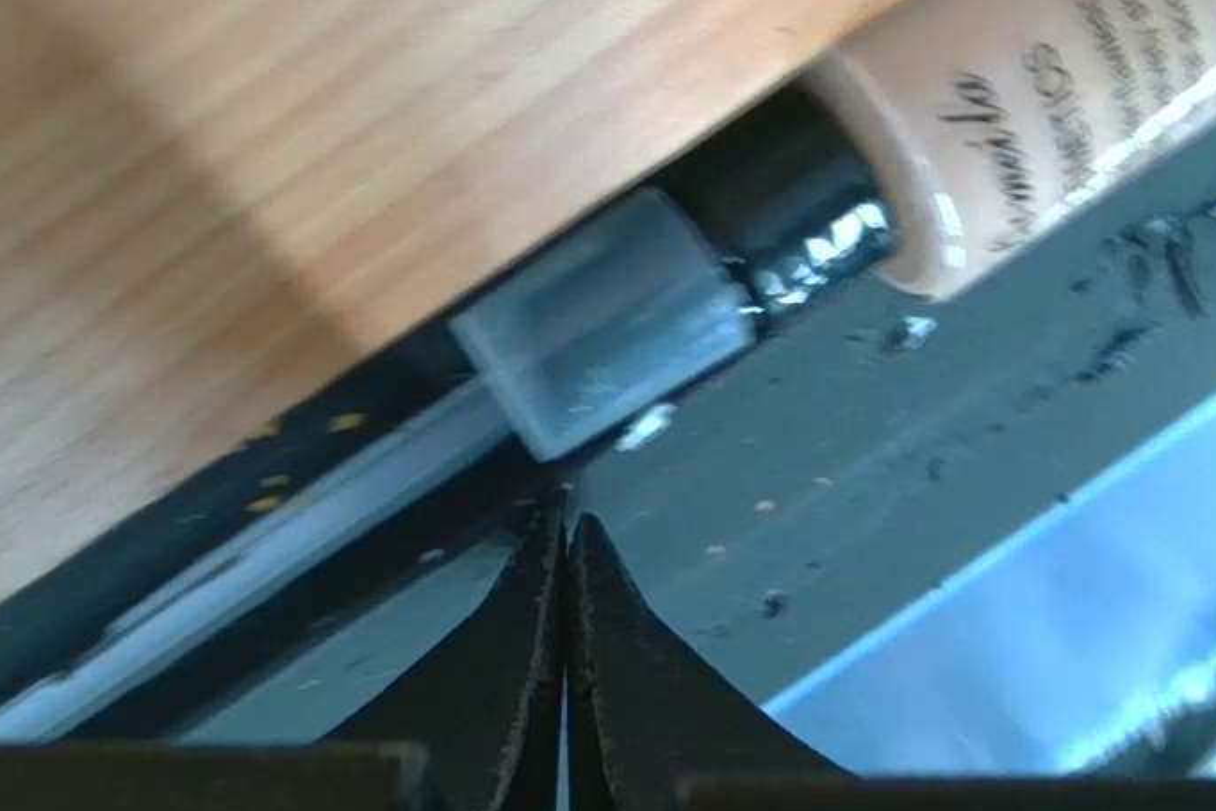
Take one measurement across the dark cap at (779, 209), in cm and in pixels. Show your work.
Physical size ≈ 1.7 cm
Endpoints: (719, 253), (856, 153)
Apparent size = √((856 − 719)² + (253 − 153)²) = 170 px
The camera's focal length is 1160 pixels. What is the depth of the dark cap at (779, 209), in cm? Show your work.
Distance = focal length × physical size ÷ apparent size = 1160 × 1.7 ÷ 170 = 11.6 cm
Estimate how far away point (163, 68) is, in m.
0.08
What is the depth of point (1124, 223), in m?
0.17
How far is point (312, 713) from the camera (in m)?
0.15
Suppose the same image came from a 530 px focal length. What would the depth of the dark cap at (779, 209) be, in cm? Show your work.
Distance = focal length × physical size ÷ apparent size = 530 × 1.7 ÷ 170 = 5.3 cm
